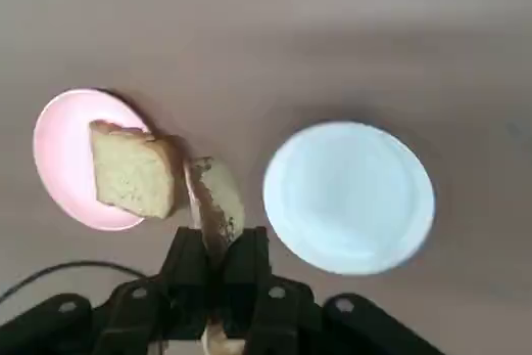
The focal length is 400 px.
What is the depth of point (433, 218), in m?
0.435
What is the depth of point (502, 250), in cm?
42.2
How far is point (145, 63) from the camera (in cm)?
49.1
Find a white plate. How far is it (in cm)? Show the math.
Position in the image: (349, 198)
Opposite edges: (262, 198), (435, 198)
Size in pixels = 435 - 262 = 173 px
Real size ~ 18.7 cm
Depth = focal length * real size / size in pixels = 400 * 18.7 / 173 = 43.2 cm
